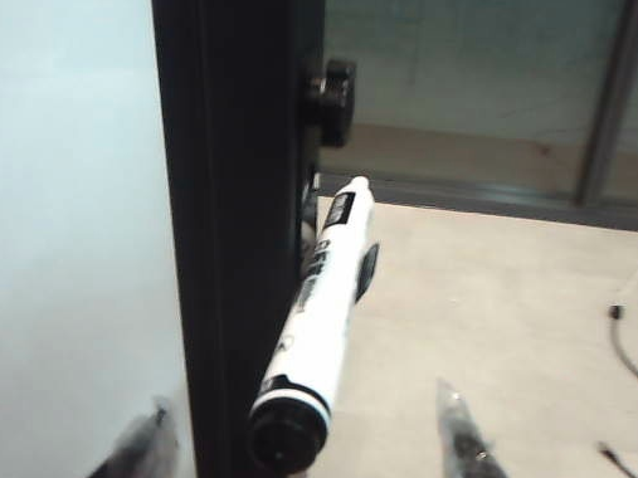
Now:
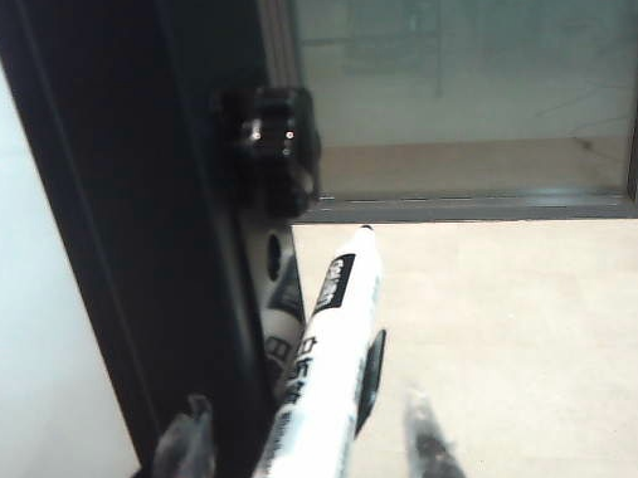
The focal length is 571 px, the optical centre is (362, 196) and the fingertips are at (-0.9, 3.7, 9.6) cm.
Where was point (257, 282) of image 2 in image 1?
[304, 187]
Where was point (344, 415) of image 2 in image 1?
[349, 288]
